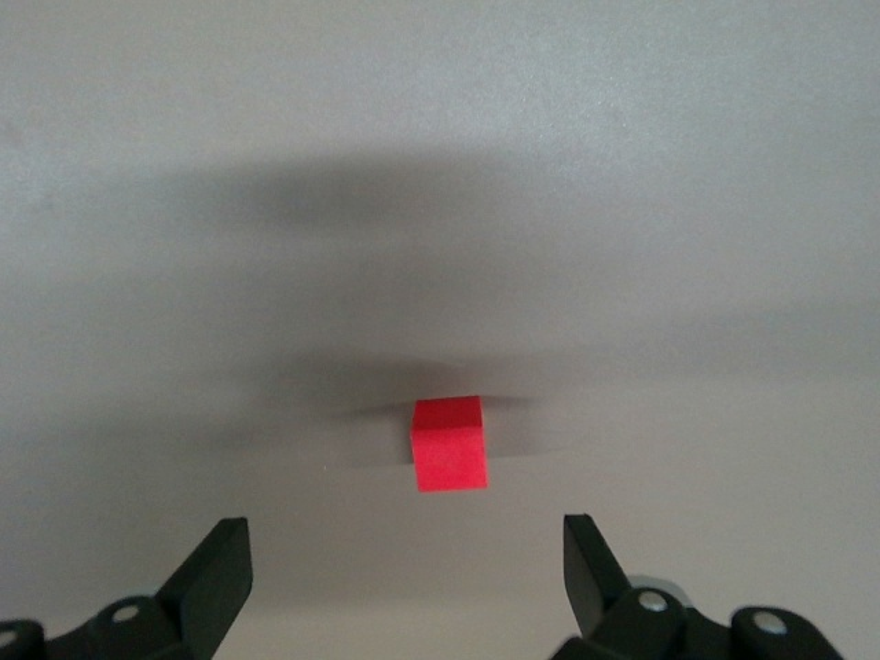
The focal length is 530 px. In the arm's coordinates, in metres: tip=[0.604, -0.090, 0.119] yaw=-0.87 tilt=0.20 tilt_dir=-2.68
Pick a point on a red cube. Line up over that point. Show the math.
Red cube: at (447, 439)
Spot straight below the gripper: (431, 373)
Gap right in the picture ≈ 0.010 m
Gap up in the picture ≈ -0.020 m
Picture right, in the arm's axes = (cos(yaw), sin(yaw)) = (cos(-0.87), sin(-0.87)) = (0.645, -0.764)
Picture up, in the arm's axes = (-sin(yaw), cos(yaw)) = (0.764, 0.645)
Move = gap right × picture right + gap up × picture up = 0.010 × (0.645, -0.764) + (-0.020) × (0.764, 0.645) = (-0.009, -0.021) m
Goal = tip + move = (0.604, -0.090) + (-0.009, -0.021) = (0.595, -0.111) m
Distance to move = √((-0.009)² + (-0.021)²) = 0.023 m
Already lined up (within 0.02 m)? 0.023 ≥ 0.02, so no
